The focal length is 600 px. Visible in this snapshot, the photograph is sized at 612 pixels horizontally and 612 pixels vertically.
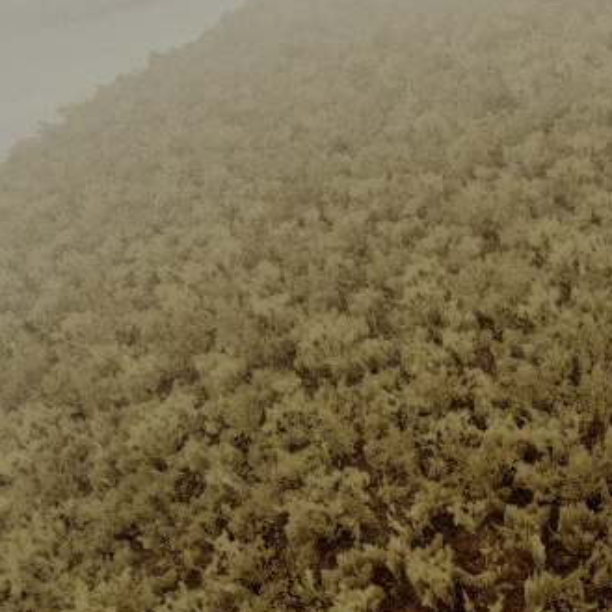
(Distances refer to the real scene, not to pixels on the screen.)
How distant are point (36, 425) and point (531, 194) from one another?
7.32 meters

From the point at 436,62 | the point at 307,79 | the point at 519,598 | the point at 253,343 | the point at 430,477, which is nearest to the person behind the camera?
the point at 519,598

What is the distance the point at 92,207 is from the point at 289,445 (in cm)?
832

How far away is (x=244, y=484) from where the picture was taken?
6457 millimetres

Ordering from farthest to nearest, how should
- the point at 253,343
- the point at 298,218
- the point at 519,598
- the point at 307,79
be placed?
1. the point at 307,79
2. the point at 298,218
3. the point at 253,343
4. the point at 519,598

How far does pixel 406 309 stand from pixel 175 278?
4.86 m

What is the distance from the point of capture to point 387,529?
554 cm

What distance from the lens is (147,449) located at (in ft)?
23.0

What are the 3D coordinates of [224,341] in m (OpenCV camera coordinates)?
(-1.03, 0.46, 8.40)

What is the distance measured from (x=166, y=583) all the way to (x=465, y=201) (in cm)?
582

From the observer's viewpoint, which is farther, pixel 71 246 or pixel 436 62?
pixel 436 62

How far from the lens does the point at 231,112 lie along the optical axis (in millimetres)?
15715

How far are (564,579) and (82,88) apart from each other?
29.4 metres

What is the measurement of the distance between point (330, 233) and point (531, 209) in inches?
127

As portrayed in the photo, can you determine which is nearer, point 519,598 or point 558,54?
point 519,598

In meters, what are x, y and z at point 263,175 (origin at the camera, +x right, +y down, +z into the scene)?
(-0.78, -2.66, 12.32)

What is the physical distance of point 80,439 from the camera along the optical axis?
7.93 m

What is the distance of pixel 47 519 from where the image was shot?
22.5ft

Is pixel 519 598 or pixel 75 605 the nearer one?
pixel 519 598

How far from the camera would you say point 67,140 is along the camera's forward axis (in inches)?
730

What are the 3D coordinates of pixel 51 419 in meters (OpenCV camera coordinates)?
(-3.07, 1.39, 8.20)
